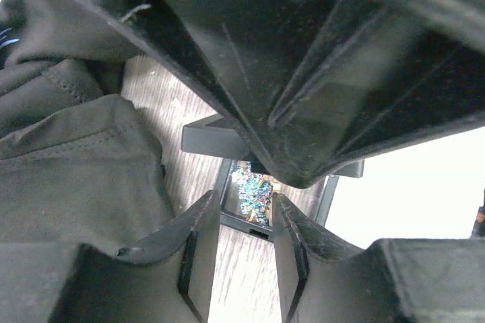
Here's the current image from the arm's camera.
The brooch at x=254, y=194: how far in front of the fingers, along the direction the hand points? Roughly 0.8 inches
